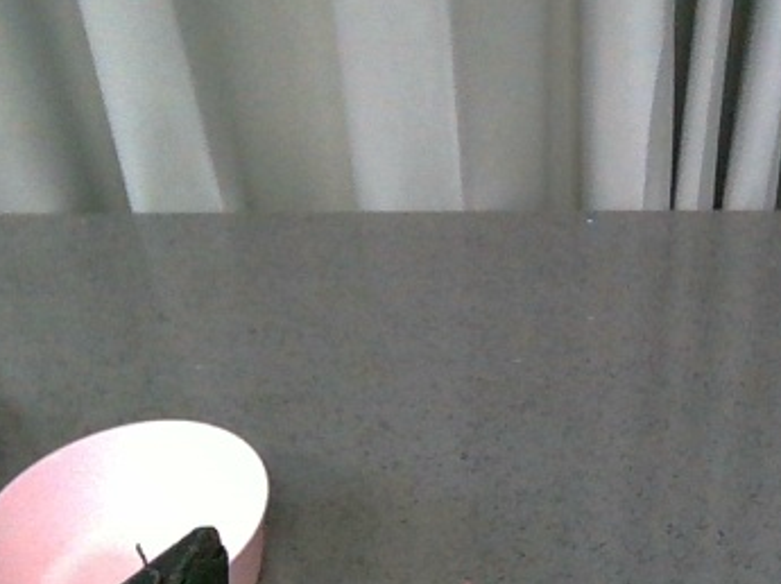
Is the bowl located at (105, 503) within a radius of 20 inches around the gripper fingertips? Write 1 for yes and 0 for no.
1
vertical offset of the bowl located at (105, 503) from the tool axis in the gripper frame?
7.7 inches down
